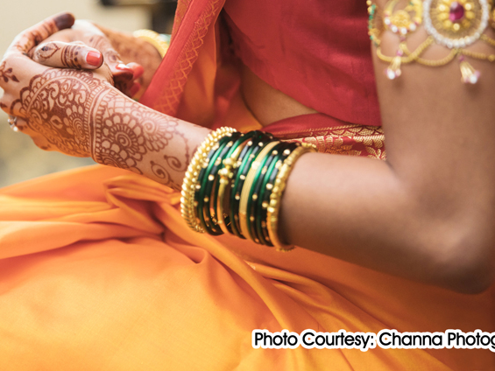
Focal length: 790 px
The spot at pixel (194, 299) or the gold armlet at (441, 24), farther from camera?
The spot at pixel (194, 299).
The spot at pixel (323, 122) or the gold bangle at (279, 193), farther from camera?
The spot at pixel (323, 122).
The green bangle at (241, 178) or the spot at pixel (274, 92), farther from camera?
The spot at pixel (274, 92).
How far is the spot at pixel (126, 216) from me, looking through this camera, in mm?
658 mm.
